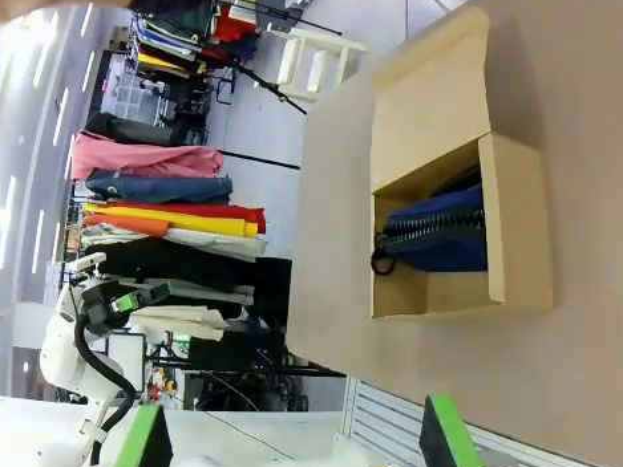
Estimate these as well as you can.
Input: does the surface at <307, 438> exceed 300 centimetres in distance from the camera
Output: no
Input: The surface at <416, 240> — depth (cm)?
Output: 55.4 centimetres
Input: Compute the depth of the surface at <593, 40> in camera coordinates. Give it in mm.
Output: 442 millimetres
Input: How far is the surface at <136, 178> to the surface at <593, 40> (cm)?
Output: 183.7 centimetres
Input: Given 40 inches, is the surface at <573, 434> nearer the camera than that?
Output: yes
